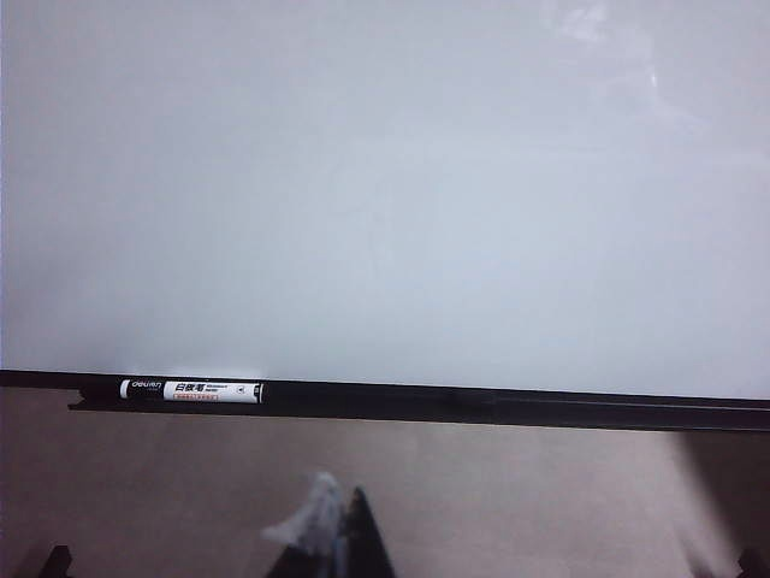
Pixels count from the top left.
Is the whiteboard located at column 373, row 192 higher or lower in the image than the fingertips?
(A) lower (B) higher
(B) higher
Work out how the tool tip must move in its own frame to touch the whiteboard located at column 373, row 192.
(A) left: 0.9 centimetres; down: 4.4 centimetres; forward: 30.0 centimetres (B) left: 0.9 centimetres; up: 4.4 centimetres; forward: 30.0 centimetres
(A) left: 0.9 centimetres; down: 4.4 centimetres; forward: 30.0 centimetres
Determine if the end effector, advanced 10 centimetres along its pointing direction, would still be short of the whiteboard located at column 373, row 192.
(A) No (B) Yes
(B) Yes
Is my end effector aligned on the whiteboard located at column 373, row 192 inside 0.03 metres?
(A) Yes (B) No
(B) No
